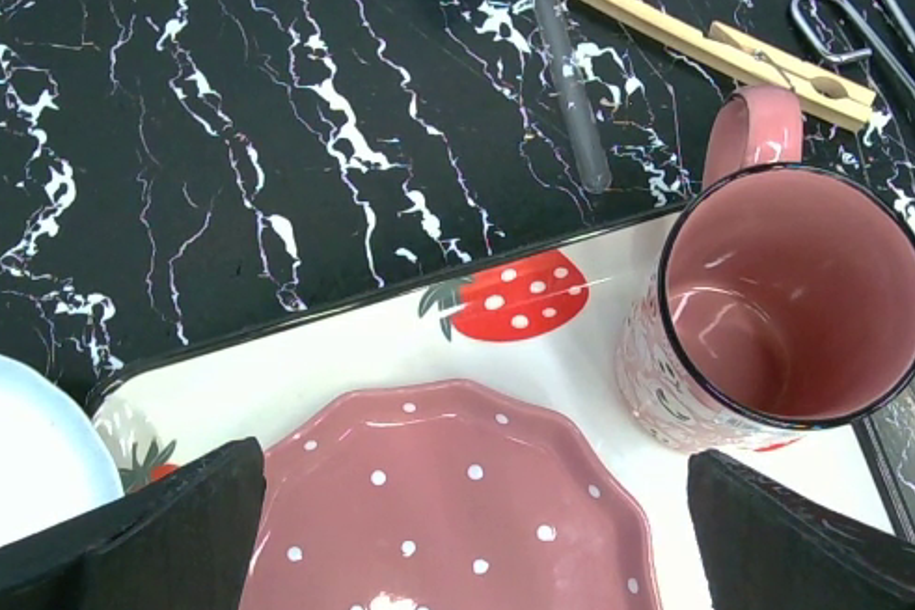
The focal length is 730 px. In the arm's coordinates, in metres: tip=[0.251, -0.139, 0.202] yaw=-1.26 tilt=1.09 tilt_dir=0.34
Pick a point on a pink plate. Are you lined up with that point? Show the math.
Pink plate: pixel (450, 568)
Going straight down, the gripper lands at: (502, 501)
Gap right in the image ≈ -0.023 m
Gap up in the image ≈ -0.029 m
Image right, in the arm's axes = (cos(yaw), sin(yaw)) = (cos(-1.26), sin(-1.26)) = (0.306, -0.952)
Image up, in the arm's axes = (-sin(yaw), cos(yaw)) = (0.952, 0.306)
Move = gap right × image right + gap up × image up = -0.023 × (0.306, -0.952) + (-0.029) × (0.952, 0.306) = (-0.035, 0.013) m
Target = tip + move = (0.251, -0.139) + (-0.035, 0.013) = (0.216, -0.126) m
Distance to move = √((-0.035)² + 0.013²) = 0.037 m
Lined up (within 0.02 m)? 0.037 ≥ 0.02, so no
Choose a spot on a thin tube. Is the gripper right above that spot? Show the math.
Thin tube: pixel (565, 86)
Going straight down, the gripper lands at: (502, 501)
Gap right in the image ≈ 0.031 m
Gap up in the image ≈ 0.212 m
Image right, in the arm's axes = (cos(yaw), sin(yaw)) = (cos(-1.26), sin(-1.26)) = (0.306, -0.952)
Image up, in the arm's axes = (-sin(yaw), cos(yaw)) = (0.952, 0.306)
Move = gap right × image right + gap up × image up = 0.031 × (0.306, -0.952) + 0.212 × (0.952, 0.306) = (0.211, 0.035) m
Target = tip + move = (0.251, -0.139) + (0.211, 0.035) = (0.462, -0.104) m
Distance to move = √(0.211² + 0.035²) = 0.214 m
Lined up (within 0.02 m)? 0.214 ≥ 0.02, so no
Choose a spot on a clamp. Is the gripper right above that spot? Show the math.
Clamp: pixel (710, 45)
Going straight down, the gripper lands at: (502, 501)
Gap right in the image ≈ 0.103 m
Gap up in the image ≈ 0.226 m
Image right, in the arm's axes = (cos(yaw), sin(yaw)) = (cos(-1.26), sin(-1.26)) = (0.306, -0.952)
Image up, in the arm's axes = (-sin(yaw), cos(yaw)) = (0.952, 0.306)
Move = gap right × image right + gap up × image up = 0.103 × (0.306, -0.952) + 0.226 × (0.952, 0.306) = (0.247, -0.029) m
Target = tip + move = (0.251, -0.139) + (0.247, -0.029) = (0.498, -0.168) m
Distance to move = √(0.247² + (-0.029)²) = 0.249 m
Lined up (within 0.02 m)? 0.249 ≥ 0.02, so no
